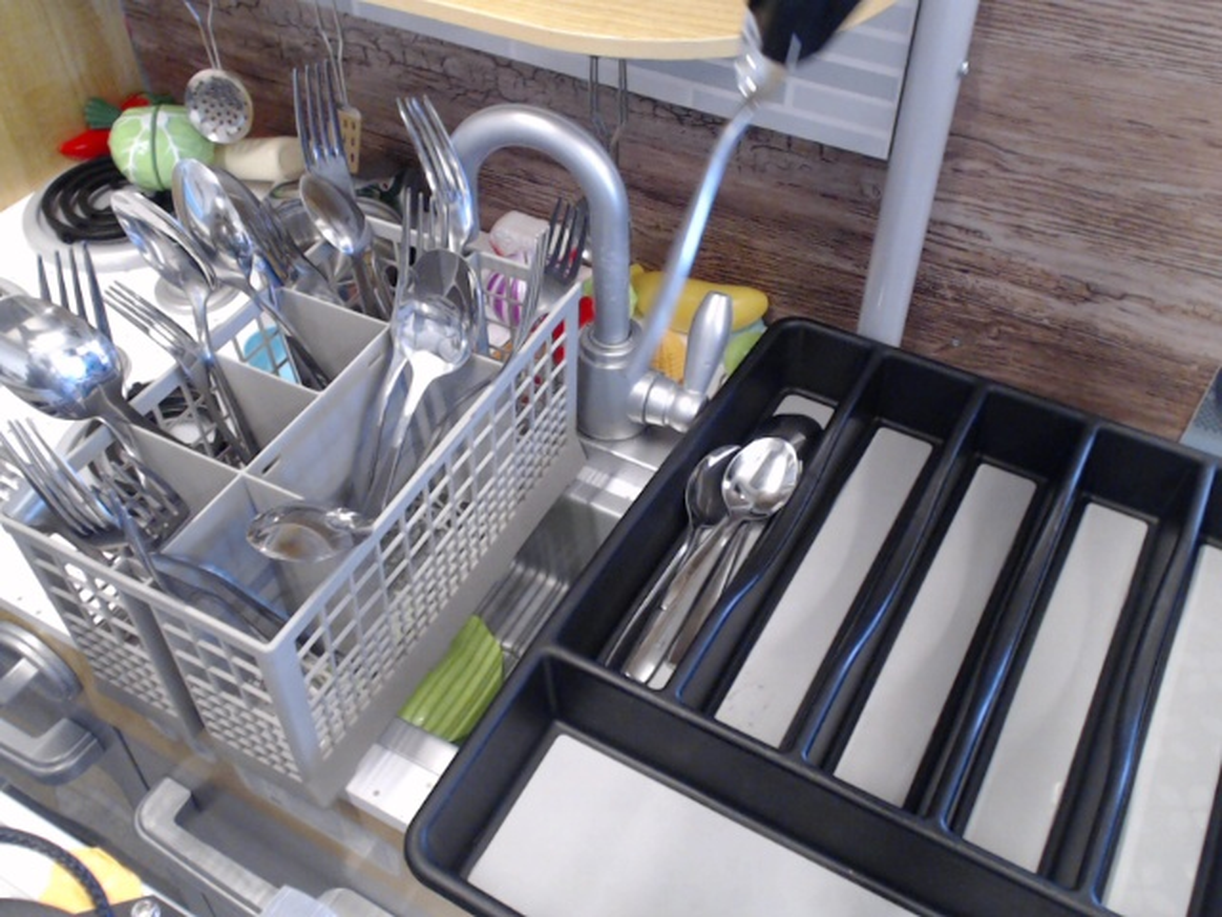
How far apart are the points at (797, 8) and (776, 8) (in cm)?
3.4
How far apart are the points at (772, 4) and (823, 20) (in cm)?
2.5
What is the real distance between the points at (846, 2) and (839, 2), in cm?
0.3
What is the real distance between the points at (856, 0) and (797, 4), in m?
0.030
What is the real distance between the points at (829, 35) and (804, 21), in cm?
1.1
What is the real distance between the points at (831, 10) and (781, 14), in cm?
1.8
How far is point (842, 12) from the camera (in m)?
0.398
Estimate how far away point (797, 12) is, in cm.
41.9
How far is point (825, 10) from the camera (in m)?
0.398
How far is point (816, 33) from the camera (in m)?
0.407
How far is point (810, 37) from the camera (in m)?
0.411
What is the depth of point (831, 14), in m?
0.398
